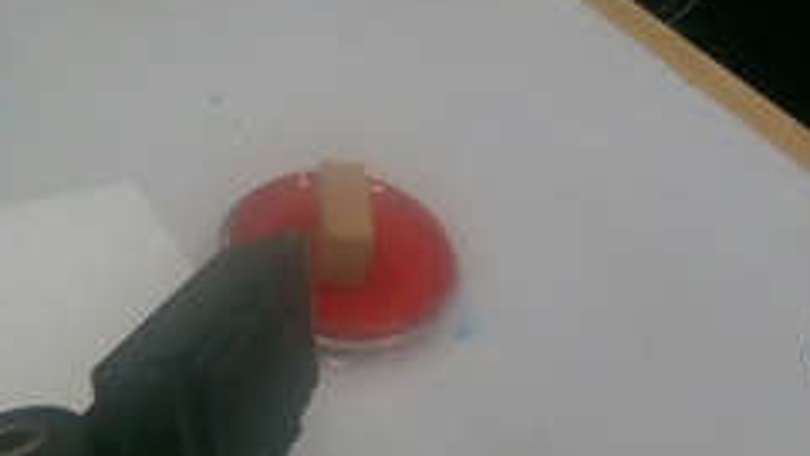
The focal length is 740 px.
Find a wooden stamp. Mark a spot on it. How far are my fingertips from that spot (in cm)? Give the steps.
Where the fingertips would meet: pixel (569, 295), depth: about 11.2 cm
Wooden stamp: pixel (345, 217), depth: about 22.4 cm
Forward = object depth - fingertip depth = 22.4 - 11.2 = 11.2 cm
Right of the fingertips: about -5.9 cm
Down from the fingertips: about -1.7 cm
Total distance = sqrt(forward^2 + right^2 + down^2) = sqrt(11.2^2 + (-5.9)^2 + (-1.7)^2) = 12.8 cm
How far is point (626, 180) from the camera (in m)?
0.36
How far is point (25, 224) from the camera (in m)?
0.23
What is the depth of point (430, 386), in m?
0.24
